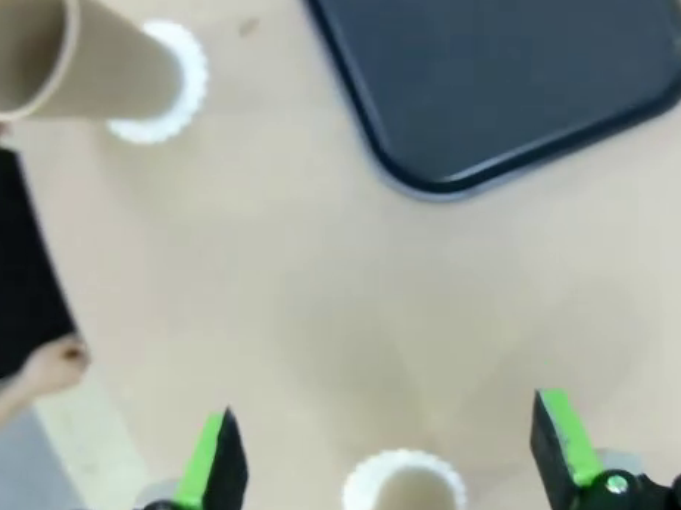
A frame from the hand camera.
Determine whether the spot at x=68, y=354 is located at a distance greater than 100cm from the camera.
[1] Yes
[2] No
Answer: [2] No
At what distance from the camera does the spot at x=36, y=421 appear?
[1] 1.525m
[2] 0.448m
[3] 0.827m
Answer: [1] 1.525m
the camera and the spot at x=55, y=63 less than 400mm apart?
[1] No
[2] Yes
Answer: [2] Yes
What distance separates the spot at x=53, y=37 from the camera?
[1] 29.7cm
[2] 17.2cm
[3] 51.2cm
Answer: [1] 29.7cm
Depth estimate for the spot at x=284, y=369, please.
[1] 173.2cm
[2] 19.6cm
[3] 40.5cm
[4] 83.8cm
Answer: [3] 40.5cm
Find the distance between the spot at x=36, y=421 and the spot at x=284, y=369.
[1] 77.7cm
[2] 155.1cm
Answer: [2] 155.1cm
